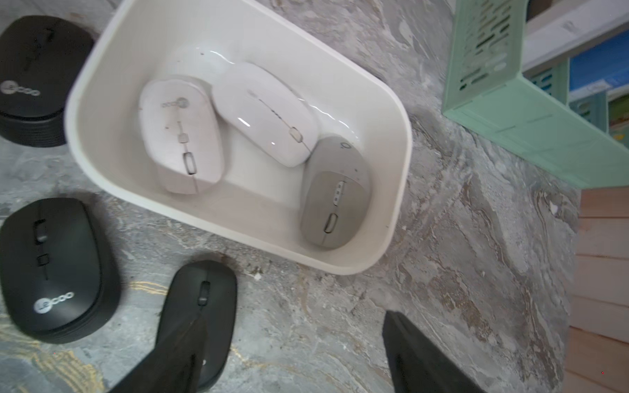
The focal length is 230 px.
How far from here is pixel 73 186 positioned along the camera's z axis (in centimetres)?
17.8

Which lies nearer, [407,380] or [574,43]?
[407,380]

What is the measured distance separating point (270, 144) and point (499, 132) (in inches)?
13.20

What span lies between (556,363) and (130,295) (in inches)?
22.68

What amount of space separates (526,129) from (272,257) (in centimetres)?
36.7

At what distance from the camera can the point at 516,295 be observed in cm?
36.9

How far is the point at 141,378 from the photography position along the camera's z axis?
60 millimetres

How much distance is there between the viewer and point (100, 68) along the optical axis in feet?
0.456

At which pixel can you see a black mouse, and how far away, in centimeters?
(201, 292), 18.7 centimeters

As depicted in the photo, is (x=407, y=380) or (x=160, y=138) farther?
(x=160, y=138)

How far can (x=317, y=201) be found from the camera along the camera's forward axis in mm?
226

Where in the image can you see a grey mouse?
[332, 197]

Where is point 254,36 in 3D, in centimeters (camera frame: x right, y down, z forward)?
(-5.8, -14.1, 21.5)

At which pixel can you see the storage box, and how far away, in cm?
(393, 187), 22.7 cm

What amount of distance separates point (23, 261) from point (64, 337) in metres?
0.057

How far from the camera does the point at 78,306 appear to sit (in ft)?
0.499

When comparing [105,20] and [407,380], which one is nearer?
[407,380]

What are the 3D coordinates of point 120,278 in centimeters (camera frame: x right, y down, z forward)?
(-16.3, 6.4, 18.6)

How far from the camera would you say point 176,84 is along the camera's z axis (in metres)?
0.183

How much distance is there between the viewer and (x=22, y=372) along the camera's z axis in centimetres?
15.9
